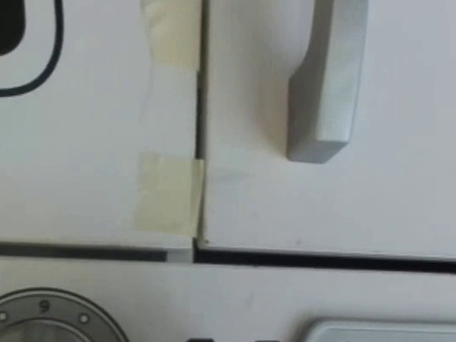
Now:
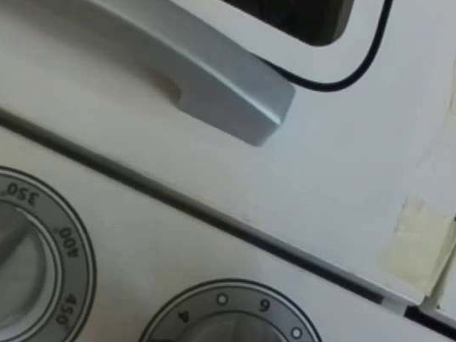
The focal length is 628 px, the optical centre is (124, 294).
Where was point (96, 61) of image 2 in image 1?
out of view
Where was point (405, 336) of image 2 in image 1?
[195, 280]
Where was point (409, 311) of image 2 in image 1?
[196, 256]
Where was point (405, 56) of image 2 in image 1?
[90, 27]
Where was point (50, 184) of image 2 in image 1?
out of view
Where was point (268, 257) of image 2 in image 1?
[32, 262]
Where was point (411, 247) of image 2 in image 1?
[163, 198]
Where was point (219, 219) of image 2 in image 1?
out of view
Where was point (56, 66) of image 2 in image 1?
out of view
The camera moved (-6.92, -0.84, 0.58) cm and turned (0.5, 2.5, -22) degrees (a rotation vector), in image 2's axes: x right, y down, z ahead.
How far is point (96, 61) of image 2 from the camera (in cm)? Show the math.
In image 1: out of view, so can't triangulate
Depth ≈ 16.6 cm
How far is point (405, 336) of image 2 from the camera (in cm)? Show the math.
In image 1: (195, 280)
Lens distortion: small
Corrected for the turn = (195, 280) rotated by (-0.5, -2.5, 22) degrees = (167, 308)
Disparity in x = 167 - 405 = -238 px
Pixels from centre = 167 - 124 = 43 px
Depth = (focal length * move right - pixels from centre * move ahead) / disparity = (628 * (-6.92) - 43 * 0.58) / (-238) = (-4345.76 - 24.94) / (-238) = -4370.7 / (-238) = 18.4 cm
